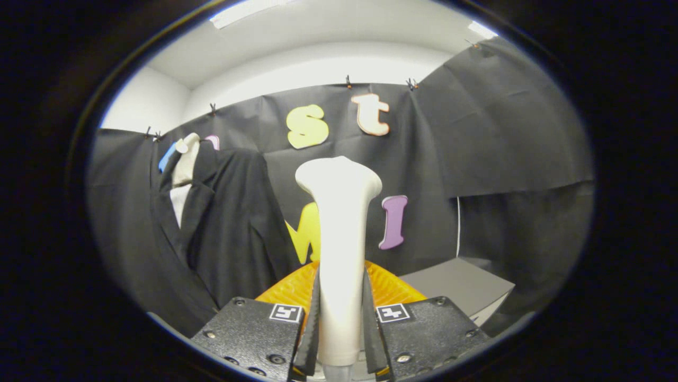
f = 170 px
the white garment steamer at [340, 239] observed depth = 12 centimeters.
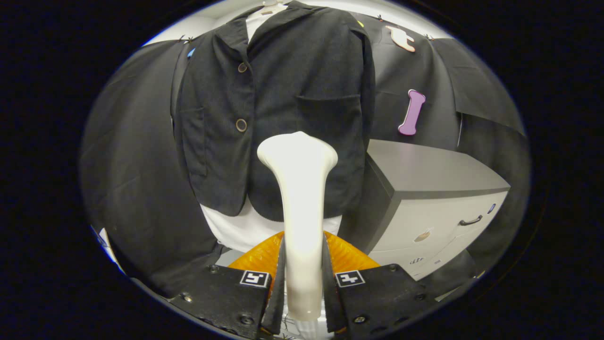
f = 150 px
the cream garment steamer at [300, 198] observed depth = 13 centimeters.
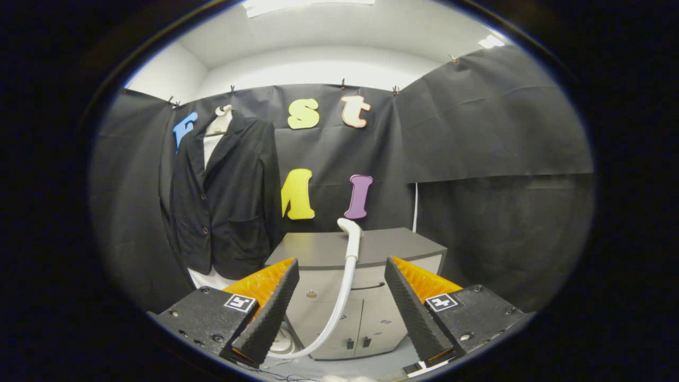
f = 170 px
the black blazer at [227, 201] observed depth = 43 centimeters.
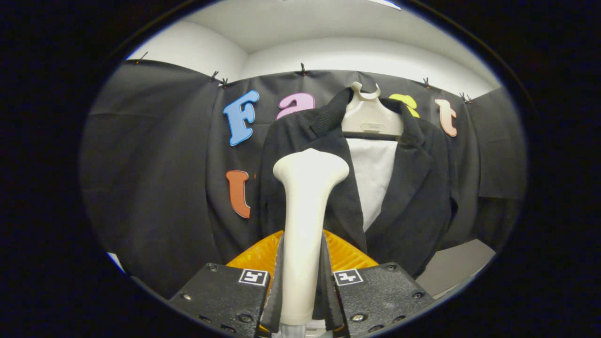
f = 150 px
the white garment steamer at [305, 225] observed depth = 11 centimeters.
